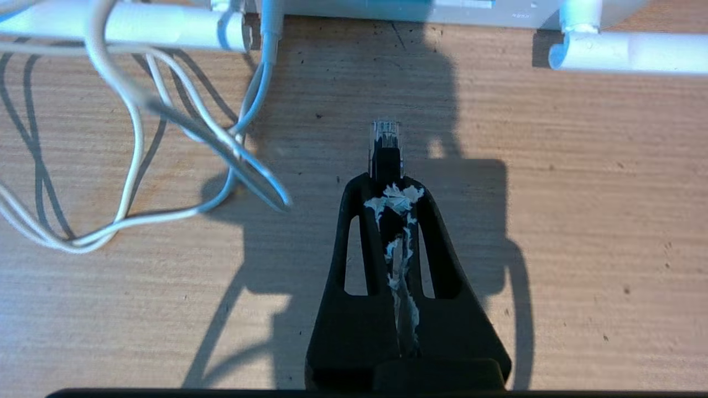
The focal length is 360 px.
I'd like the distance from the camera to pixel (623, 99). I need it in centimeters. About 15.5 cm from the camera.
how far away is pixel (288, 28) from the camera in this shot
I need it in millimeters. The camera is 155 mm from pixel (288, 28).
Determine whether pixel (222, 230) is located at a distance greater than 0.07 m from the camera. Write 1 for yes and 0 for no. 1
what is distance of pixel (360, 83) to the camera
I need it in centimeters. It's roughly 15.5 cm from the lens.
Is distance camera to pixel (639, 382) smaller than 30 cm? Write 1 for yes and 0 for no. 1
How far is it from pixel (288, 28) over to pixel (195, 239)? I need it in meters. That's roughly 0.100 m.
